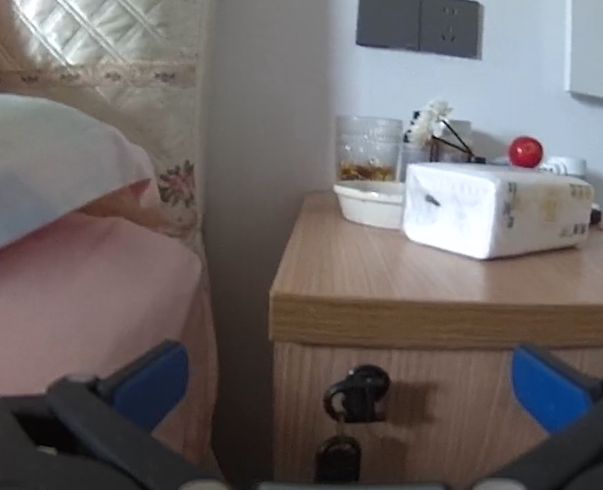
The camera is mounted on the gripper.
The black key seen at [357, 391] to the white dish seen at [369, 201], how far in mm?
213 mm
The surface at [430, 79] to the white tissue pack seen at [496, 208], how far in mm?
407 mm
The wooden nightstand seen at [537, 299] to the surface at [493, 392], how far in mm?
56 mm
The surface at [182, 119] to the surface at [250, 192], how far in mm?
165 mm
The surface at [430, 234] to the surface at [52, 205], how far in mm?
259 mm
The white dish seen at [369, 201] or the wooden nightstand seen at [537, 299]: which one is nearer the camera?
Should be the wooden nightstand.
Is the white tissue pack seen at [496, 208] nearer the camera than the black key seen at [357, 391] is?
no
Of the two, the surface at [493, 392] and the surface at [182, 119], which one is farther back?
The surface at [182, 119] sits farther back.
